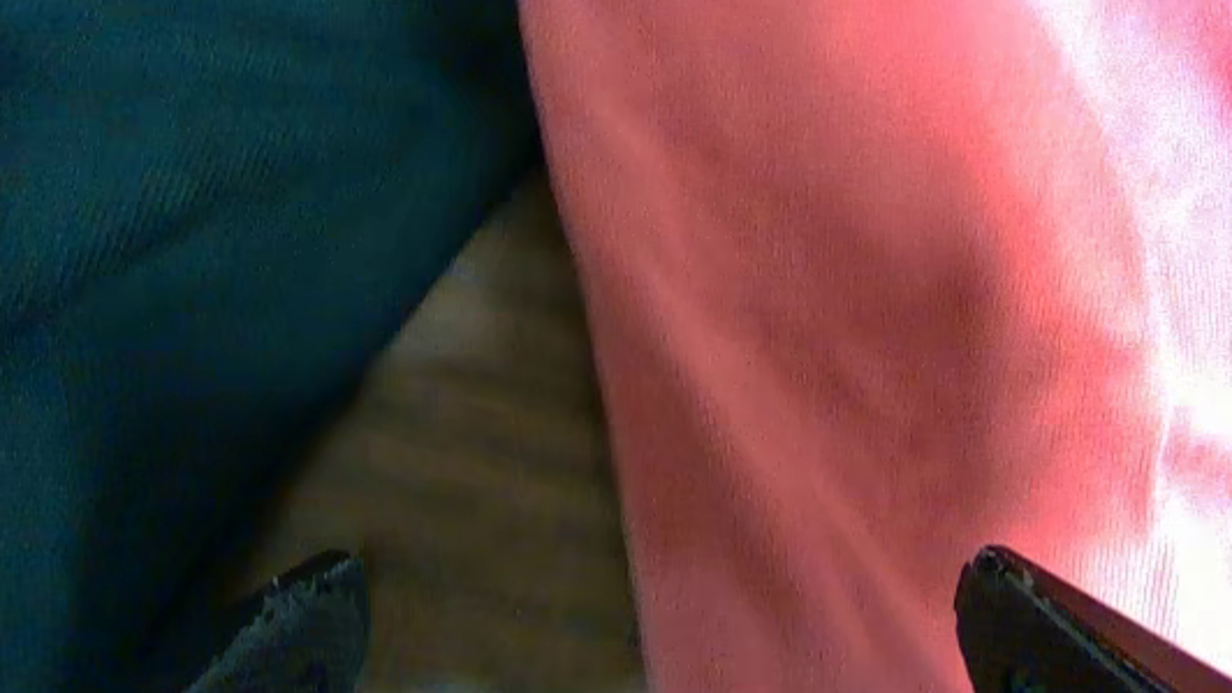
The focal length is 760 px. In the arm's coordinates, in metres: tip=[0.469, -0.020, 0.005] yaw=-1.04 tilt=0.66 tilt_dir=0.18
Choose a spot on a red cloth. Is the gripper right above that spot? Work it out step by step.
Red cloth: at (895, 371)
Spot straight below the gripper: (634, 571)
Offset right in the picture ≈ 0.038 m
Offset up in the picture ≈ 0.029 m
Picture right, in the arm's axes = (cos(yaw), sin(yaw)) = (cos(-1.04), sin(-1.04)) = (0.506, -0.862)
Picture up, in the arm's axes = (-sin(yaw), cos(yaw)) = (0.862, 0.506)
Move = offset right * picture right + offset up * picture up = 0.038 * (0.506, -0.862) + 0.029 * (0.862, 0.506) = (0.044, -0.018) m
New position = tip + move = (0.469, -0.020) + (0.044, -0.018) = (0.513, -0.038) m
Length of the move = sqrt(0.044^2 + (-0.018)^2) = 0.048 m
Lined up (within 0.02 m)? 0.048 >= 0.02, so no
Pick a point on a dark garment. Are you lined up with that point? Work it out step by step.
Dark garment: at (246, 144)
Spot straight below the gripper: (634, 571)
Offset right in the picture ≈ -0.054 m
Offset up in the picture ≈ 0.055 m
Picture right, in the arm's axes = (cos(yaw), sin(yaw)) = (cos(-1.04), sin(-1.04)) = (0.506, -0.862)
Picture up, in the arm's axes = (-sin(yaw), cos(yaw)) = (0.862, 0.506)
Move = offset right * picture right + offset up * picture up = -0.054 * (0.506, -0.862) + 0.055 * (0.862, 0.506) = (0.020, 0.074) m
New position = tip + move = (0.469, -0.020) + (0.020, 0.074) = (0.489, 0.054) m
Length of the move = sqrt(0.020^2 + 0.074^2) = 0.077 m
Lined up (within 0.02 m)? 0.077 >= 0.02, so no
